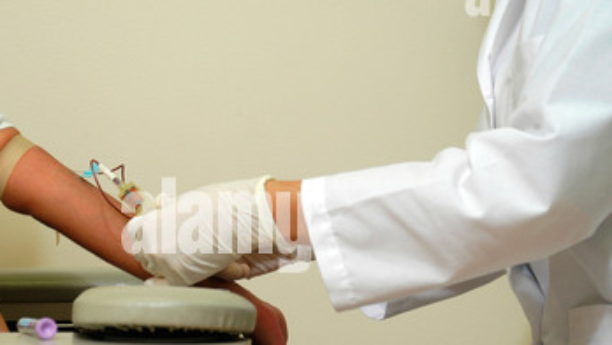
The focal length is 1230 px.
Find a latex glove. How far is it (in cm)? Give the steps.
Location: (211, 234)
Opposite edges: (123, 242), (308, 250)
Apparent span = √((308 − 123)² + (250 − 242)²) = 185 px
Real span ≈ 17.0 cm
Depth = focal length × real span ÷ apparent span = 1230 × 17.0 ÷ 185 = 113.0 cm
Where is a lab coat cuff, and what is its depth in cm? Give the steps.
Location: (326, 243)
Opposite edges: (308, 180), (345, 308)
Apparent span = √((345 − 308)² + (308 − 180)²) = 133 px
Real span ≈ 11.4 cm
Depth = focal length × real span ÷ apparent span = 1230 × 11.4 ÷ 133 = 105.4 cm
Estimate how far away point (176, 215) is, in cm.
113.4
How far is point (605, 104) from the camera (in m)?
0.978
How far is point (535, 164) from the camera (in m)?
0.986
